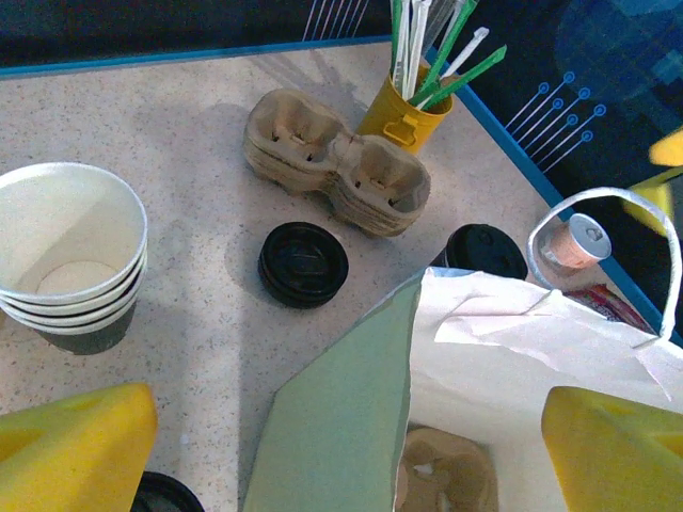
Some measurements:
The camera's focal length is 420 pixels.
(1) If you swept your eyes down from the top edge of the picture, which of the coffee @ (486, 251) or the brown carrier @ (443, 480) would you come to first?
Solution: The coffee.
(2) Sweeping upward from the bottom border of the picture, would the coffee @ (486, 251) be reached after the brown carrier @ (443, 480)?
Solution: Yes.
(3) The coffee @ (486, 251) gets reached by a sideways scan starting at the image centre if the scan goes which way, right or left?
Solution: Right.
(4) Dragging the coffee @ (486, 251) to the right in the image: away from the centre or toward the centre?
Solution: Away from the centre.
